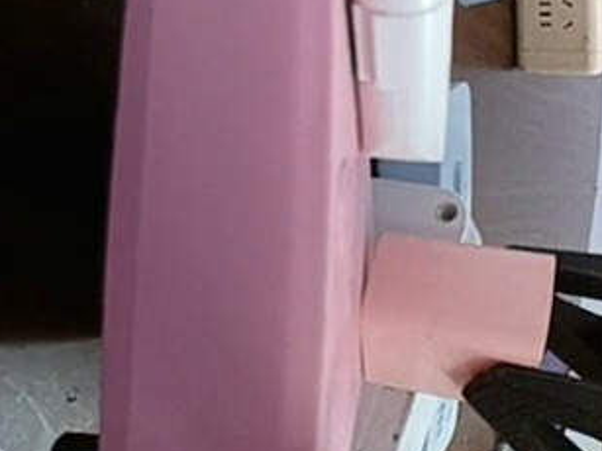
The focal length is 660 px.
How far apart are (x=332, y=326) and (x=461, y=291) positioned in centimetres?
6.3

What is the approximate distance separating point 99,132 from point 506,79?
0.308 meters

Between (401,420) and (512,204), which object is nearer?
(401,420)

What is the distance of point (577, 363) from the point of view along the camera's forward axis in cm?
18.9

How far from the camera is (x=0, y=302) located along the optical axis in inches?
4.98

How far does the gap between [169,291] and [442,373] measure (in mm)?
85

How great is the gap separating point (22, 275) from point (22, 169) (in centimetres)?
2.3

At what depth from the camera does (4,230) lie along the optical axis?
0.125 m

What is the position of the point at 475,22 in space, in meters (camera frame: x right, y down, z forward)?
(0.095, -0.105, 0.332)

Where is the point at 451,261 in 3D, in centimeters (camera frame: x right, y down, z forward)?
(3.4, 0.8, 14.5)

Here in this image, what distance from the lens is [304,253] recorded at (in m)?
0.080

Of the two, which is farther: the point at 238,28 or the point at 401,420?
the point at 401,420

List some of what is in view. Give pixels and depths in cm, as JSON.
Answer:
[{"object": "pink plug", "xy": [450, 310], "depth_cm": 13.9}, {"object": "small beige cube adapter", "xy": [559, 26], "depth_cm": 37.4}]

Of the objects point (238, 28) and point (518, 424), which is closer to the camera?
point (238, 28)

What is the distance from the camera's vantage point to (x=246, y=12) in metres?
0.081

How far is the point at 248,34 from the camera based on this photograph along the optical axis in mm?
81

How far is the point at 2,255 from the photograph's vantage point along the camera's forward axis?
0.125 metres

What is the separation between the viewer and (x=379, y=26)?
92 millimetres
